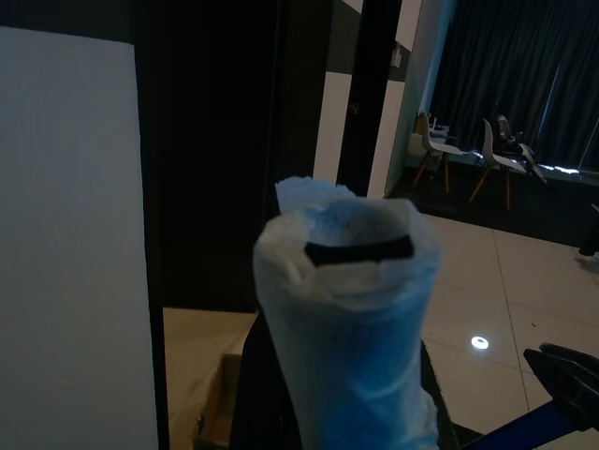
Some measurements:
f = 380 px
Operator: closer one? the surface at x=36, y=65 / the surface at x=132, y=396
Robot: surface at x=36, y=65
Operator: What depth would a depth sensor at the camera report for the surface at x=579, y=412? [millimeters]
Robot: 289
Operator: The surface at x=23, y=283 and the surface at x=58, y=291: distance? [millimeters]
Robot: 48
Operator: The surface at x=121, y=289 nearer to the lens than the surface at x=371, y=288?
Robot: No
